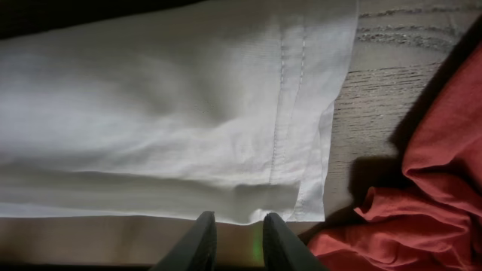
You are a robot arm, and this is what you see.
how far to the red-orange garment located at x=422, y=189 from the fingertips
(Unit: mm)
113 millimetres
